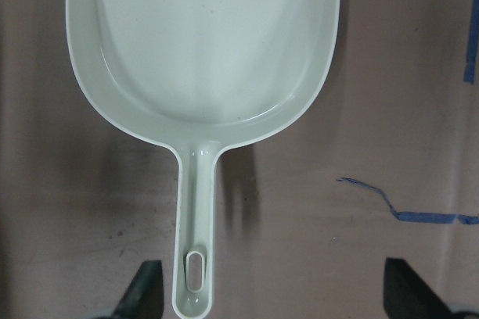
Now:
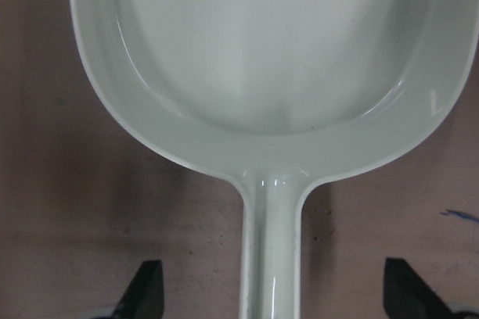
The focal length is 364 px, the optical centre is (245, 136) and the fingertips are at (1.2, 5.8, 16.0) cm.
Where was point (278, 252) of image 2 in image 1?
[202, 196]
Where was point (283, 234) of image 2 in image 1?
[206, 184]
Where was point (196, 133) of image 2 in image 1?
[155, 122]
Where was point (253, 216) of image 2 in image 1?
[187, 173]
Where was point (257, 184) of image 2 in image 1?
[190, 153]
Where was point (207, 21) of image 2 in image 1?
[162, 45]
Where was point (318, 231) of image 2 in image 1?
[247, 194]
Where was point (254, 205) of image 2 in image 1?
[188, 166]
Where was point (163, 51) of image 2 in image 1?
[133, 66]
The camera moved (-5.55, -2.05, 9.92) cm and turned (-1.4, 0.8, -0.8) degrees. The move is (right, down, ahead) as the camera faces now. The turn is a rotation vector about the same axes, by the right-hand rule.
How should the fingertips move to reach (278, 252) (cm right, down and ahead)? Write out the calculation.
Same point in image 1: (202, 196)
Lens distortion: small
With the camera's turn undone = (202, 196) rotated by (1.4, -0.8, 0.8) degrees = (196, 186)
Parallax in x = 196 − 278 = -82 px
Pixels from centre = 196 − 245 = -49 px
Depth = (focal length × move right − pixels from centre × move ahead) ÷ parallax = (364 × (-5.55) − (-49) × 9.92) ÷ (-82) = (-2020.2 − (-486.08)) ÷ (-82) = -1534.12 ÷ (-82) = 18.7 cm
Right of the camera = (x − centre x) × depth ÷ focal length = (278 − 245) × 18.7 ÷ 364 = 1.7 cm
Down from the camera = (y − centre y) × depth ÷ focal length = (252 − 136) × 18.7 ÷ 364 = 6.0 cm
From the fingertips = (right, down, depth) − fingertips = (1.7, 6.0, 18.7) − (1.2, 5.8, 16.0) = (0.5, 0.2, 2.7) cm
Between the fingers? no
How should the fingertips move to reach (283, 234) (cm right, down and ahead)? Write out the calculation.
Same point in image 1: (206, 184)
Lens distortion: small
With the camera's turn undone = (206, 184) rotated by (1.4, -0.8, 0.8) degrees = (200, 174)
Parallax in x = 200 − 283 = -83 px
Pixels from centre = 200 − 245 = -45 px
Depth = (focal length × move right − pixels from centre × move ahead) ÷ parallax = (364 × (-5.55) − (-45) × 9.92) ÷ (-83) = (-2020.2 − (-446.4)) ÷ (-83) = -1573.8 ÷ (-83) = 19.0 cm
Right of the camera = (x − centre x) × depth ÷ focal length = (283 − 245) × 19.0 ÷ 364 = 2.0 cm
Down from the camera = (y − centre y) × depth ÷ focal length = (234 − 136) × 19.0 ÷ 364 = 5.1 cm
From the fingertips = (right, down, depth) − fingertips = (2.0, 5.1, 19.0) − (1.2, 5.8, 16.0) = (0.8, -0.7, 3.0) cm
Between the fingers? no
